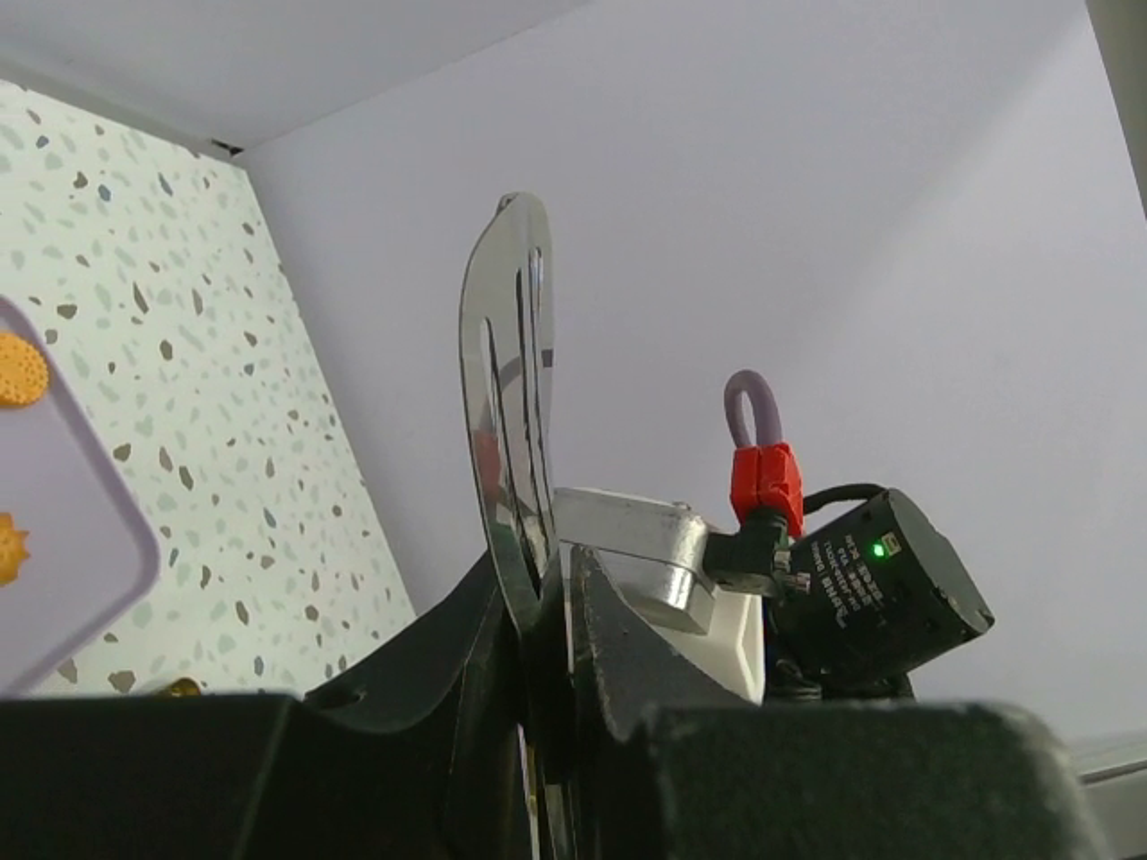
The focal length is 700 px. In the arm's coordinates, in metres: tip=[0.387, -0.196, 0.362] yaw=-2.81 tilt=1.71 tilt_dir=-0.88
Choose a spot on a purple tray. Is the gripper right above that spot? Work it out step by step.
Purple tray: pixel (94, 547)
Going straight down, the gripper lands: left of the picture
Error right in the picture ~ 0.054 m
Error up in the picture ~ 0.252 m
Picture right, in the arm's axes = (cos(yaw), sin(yaw)) = (cos(-2.81), sin(-2.81)) = (-0.946, -0.326)
Picture up, in the arm's axes = (-sin(yaw), cos(yaw)) = (0.326, -0.946)
Move = error right * picture right + error up * picture up = 0.054 * (-0.946, -0.326) + 0.252 * (0.326, -0.946) = (0.031, -0.256) m
Target = tip + move = (0.387, -0.196) + (0.031, -0.256) = (0.418, -0.452) m
Distance to move = sqrt(0.031**2 + (-0.256)**2) = 0.258 m
Lined up (within 0.02 m)? 0.258 >= 0.02, so no
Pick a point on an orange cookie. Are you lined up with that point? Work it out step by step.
Orange cookie: pixel (22, 362)
Going straight down, the gripper lands: left of the picture
Error right in the picture ~ -0.063 m (measured parallel to the ground, though from here the point appears right of the landing spot)
Error up in the picture ~ 0.286 m
Picture right, in the arm's axes = (cos(yaw), sin(yaw)) = (cos(-2.81), sin(-2.81)) = (-0.946, -0.326)
Picture up, in the arm's axes = (-sin(yaw), cos(yaw)) = (0.326, -0.946)
Move = error right * picture right + error up * picture up = -0.063 * (-0.946, -0.326) + 0.286 * (0.326, -0.946) = (0.153, -0.250) m
Target = tip + move = (0.387, -0.196) + (0.153, -0.250) = (0.540, -0.446) m
Distance to move = sqrt(0.153**2 + (-0.250)**2) = 0.293 m
Lined up (within 0.02 m)? 0.293 >= 0.02, so no
